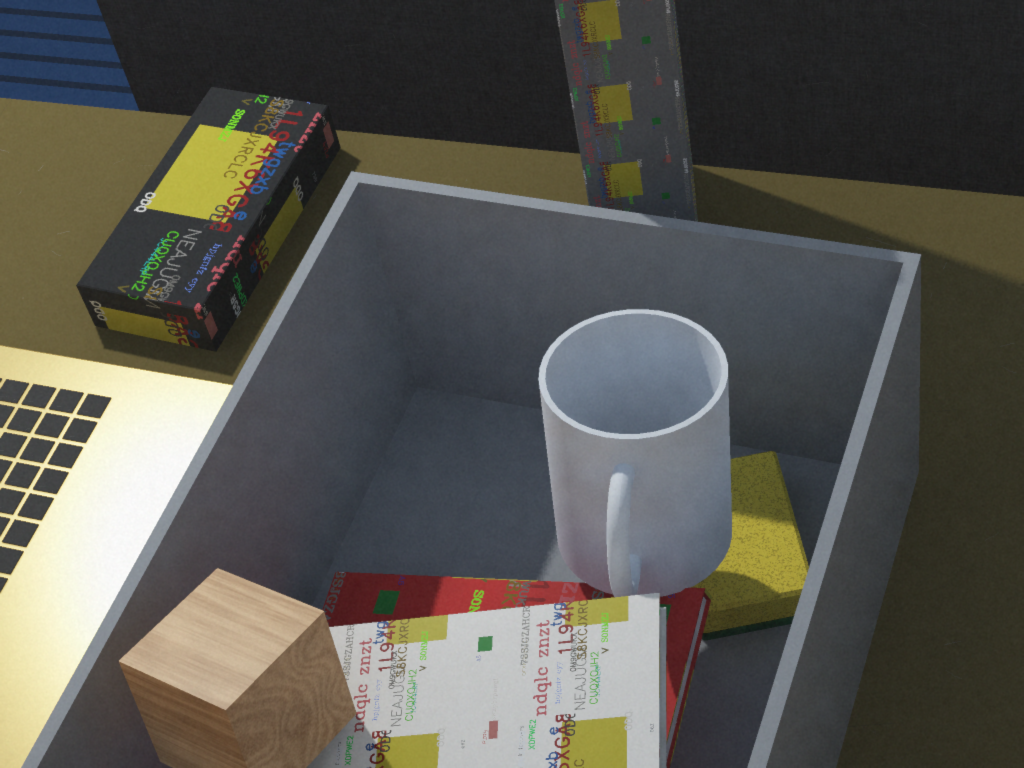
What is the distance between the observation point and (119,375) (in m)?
1.185

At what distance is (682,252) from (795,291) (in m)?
0.059

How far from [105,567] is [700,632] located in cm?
35.4

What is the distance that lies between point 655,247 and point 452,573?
0.214 m

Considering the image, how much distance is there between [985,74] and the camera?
1.434 meters

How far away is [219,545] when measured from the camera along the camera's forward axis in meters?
0.950

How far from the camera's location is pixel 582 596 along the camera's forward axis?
96.1 cm

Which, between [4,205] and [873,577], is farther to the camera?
[4,205]

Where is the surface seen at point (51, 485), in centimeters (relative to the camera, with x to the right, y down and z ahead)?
(-26.5, 5.8, 113.5)

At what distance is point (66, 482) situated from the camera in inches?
44.74

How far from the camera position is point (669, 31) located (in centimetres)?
93.5

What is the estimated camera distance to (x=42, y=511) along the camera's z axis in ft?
3.686

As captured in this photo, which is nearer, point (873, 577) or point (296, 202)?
point (873, 577)

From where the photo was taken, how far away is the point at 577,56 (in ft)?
3.103

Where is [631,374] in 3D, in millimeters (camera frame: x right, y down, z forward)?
(58, -5, 950)

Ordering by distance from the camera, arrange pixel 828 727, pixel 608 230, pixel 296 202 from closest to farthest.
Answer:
1. pixel 828 727
2. pixel 608 230
3. pixel 296 202

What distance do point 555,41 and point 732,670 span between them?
0.676 meters

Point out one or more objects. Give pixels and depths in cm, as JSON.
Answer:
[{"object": "box", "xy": [210, 218], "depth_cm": 122.3}]
